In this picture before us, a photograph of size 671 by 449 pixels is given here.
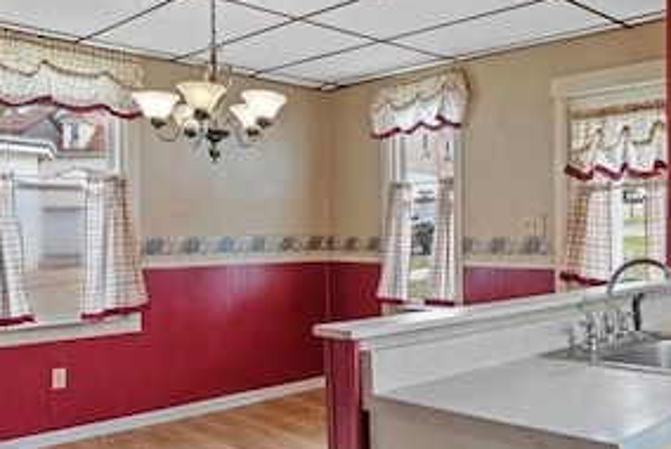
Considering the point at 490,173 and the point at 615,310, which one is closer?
the point at 615,310

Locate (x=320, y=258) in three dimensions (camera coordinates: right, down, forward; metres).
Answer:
(-0.09, 0.27, 5.62)

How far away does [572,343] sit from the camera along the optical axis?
2111mm

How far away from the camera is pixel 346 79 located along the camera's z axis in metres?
5.33

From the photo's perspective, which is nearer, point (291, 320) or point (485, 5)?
point (485, 5)

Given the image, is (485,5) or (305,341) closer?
(485,5)

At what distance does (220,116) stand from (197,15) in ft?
3.75

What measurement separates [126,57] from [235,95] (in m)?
0.77

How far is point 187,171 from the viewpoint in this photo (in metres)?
4.89

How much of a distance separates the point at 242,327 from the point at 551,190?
7.65ft

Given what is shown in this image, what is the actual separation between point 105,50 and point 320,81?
5.02ft

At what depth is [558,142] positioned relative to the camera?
4.13 m

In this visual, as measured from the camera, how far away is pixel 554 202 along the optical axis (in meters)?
4.17

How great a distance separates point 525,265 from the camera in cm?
432

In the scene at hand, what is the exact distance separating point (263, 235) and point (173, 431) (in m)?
1.49

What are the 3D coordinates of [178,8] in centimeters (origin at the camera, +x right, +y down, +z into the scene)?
(-74, -105, 370)

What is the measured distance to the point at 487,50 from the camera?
4.49 m

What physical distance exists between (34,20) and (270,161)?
1.80 metres

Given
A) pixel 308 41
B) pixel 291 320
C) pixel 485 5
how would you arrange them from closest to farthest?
pixel 485 5 → pixel 308 41 → pixel 291 320

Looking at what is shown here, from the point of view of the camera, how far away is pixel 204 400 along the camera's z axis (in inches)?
192

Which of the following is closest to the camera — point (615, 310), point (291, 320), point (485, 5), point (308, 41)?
point (615, 310)

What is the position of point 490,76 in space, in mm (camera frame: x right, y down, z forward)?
(1012, -951, 4568)

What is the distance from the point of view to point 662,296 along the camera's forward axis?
254cm
